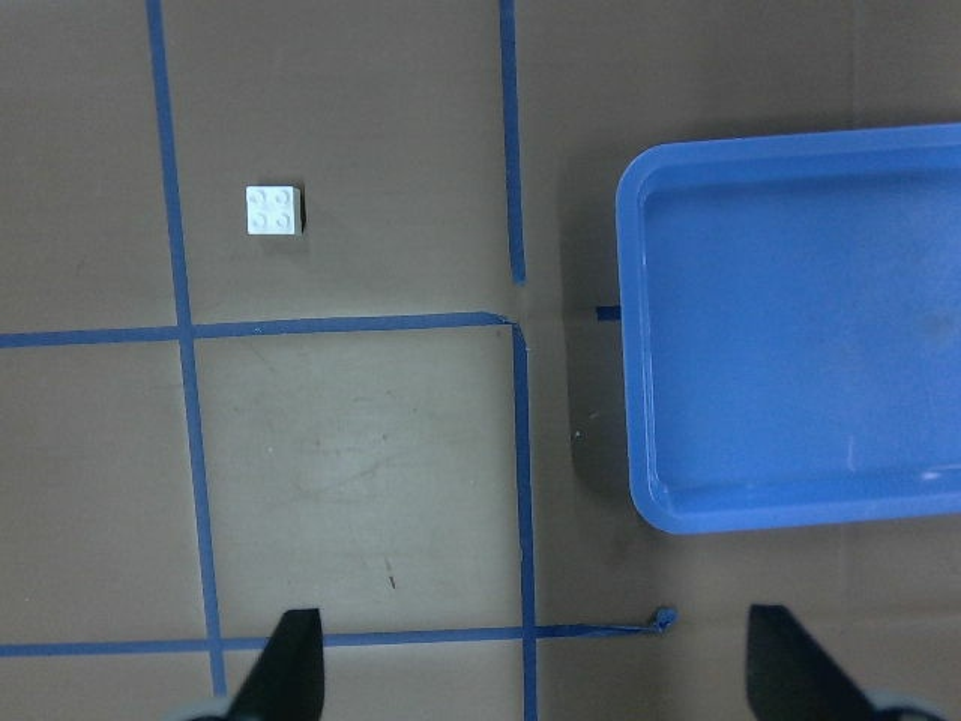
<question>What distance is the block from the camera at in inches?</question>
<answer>18.6</answer>
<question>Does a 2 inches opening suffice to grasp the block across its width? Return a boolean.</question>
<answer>true</answer>
